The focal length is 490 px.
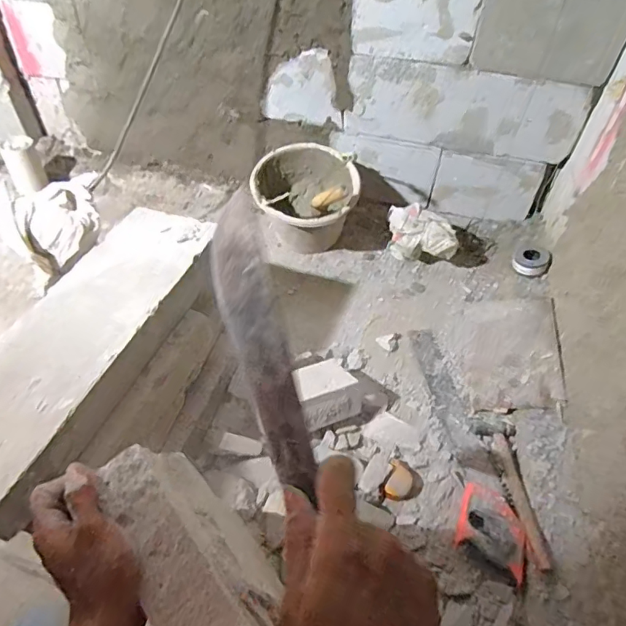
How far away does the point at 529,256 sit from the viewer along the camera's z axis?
4.184 ft

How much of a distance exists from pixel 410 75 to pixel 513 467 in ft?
3.03

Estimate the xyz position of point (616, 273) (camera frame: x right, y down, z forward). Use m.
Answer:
(0.550, -0.072, 0.888)

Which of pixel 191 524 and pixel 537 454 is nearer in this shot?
pixel 191 524

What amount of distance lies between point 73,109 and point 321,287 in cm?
92.8

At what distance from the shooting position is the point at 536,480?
917 mm

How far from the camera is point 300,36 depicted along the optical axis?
1194mm

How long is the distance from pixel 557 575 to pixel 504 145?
98.5 cm

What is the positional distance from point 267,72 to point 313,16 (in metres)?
0.18

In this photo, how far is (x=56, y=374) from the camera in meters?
0.71

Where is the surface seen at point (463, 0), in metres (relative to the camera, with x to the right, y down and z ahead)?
(0.325, -0.674, 1.057)

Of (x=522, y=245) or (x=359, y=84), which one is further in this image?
(x=522, y=245)

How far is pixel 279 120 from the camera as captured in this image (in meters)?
1.35

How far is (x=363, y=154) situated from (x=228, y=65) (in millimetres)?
424

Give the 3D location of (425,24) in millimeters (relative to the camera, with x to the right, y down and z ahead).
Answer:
(255, -652, 1109)

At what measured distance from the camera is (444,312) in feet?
4.08

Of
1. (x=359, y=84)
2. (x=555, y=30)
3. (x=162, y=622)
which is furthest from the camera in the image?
(x=359, y=84)

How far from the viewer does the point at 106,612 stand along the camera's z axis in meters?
0.36

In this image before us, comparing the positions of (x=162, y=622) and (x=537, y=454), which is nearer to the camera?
(x=162, y=622)

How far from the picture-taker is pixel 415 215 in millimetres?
1265

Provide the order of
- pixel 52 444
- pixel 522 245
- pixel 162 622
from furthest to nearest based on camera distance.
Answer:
pixel 522 245, pixel 52 444, pixel 162 622

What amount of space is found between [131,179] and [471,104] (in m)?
1.00

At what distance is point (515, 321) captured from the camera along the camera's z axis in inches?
46.19
